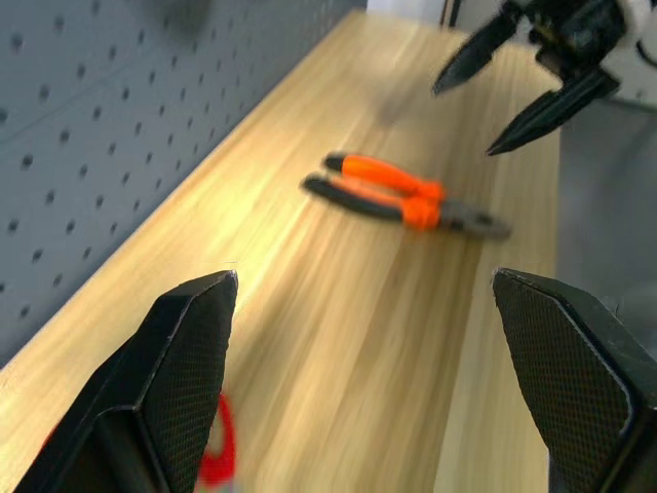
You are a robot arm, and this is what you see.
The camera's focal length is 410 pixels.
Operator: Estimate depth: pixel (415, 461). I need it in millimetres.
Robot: About 201mm.
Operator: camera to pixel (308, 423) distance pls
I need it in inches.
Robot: About 8.4in.
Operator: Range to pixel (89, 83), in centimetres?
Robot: About 22.8cm.
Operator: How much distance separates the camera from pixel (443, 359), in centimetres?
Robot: About 23.5cm.
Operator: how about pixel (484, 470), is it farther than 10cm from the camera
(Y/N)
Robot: Y.
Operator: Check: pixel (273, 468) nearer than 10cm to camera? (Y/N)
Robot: N.
